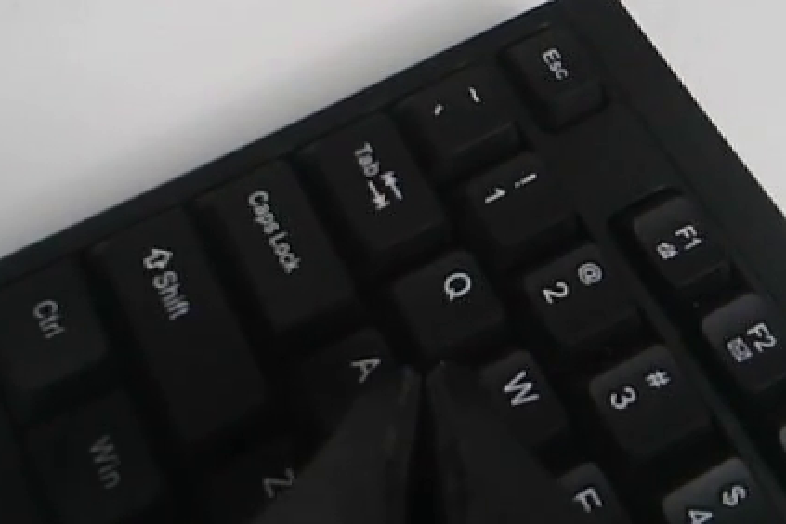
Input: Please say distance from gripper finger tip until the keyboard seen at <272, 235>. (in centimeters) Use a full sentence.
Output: The distance separating the keyboard seen at <272, 235> from the fingertips is 4.9 centimeters.
